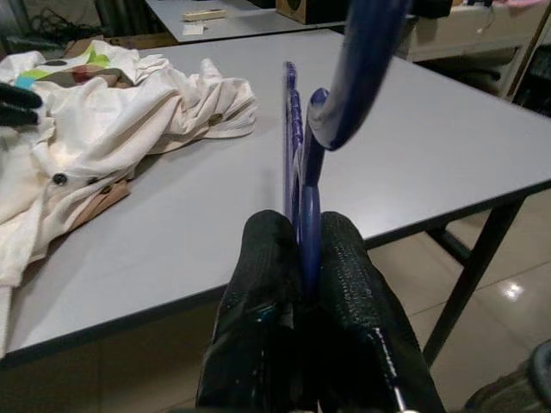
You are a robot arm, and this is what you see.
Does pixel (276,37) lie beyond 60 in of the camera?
No
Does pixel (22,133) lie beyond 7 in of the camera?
Yes
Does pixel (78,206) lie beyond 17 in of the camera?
No
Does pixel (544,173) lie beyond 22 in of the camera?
No
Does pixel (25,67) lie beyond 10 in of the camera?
Yes
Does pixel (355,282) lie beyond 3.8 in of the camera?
No
